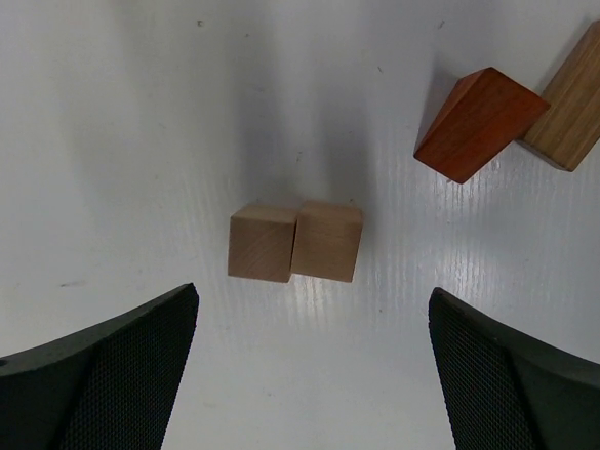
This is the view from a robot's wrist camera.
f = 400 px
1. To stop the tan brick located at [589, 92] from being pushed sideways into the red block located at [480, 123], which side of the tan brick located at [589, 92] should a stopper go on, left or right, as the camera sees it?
left
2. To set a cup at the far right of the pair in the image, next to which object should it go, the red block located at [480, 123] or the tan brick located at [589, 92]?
the tan brick
